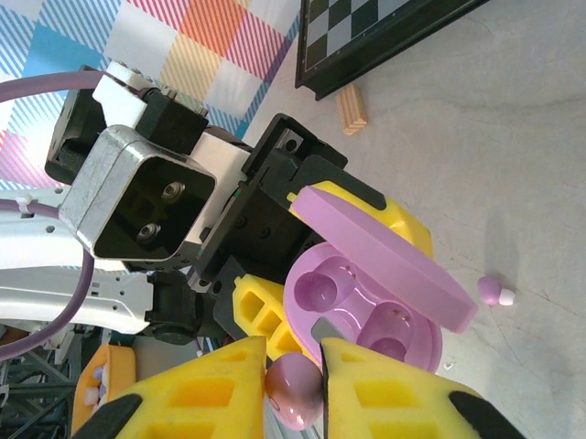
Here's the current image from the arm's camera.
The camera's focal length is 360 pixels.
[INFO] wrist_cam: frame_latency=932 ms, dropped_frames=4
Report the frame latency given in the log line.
932 ms
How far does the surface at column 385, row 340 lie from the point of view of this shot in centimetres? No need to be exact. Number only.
11
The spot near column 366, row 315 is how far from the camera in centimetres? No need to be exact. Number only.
12
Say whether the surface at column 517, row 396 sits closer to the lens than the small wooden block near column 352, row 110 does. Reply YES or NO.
YES
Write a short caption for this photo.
Robot grippers handling an open earbud case
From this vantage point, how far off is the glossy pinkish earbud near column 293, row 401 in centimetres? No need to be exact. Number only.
8
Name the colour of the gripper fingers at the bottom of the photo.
Yellow.
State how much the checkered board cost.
Can't tell from the photo.
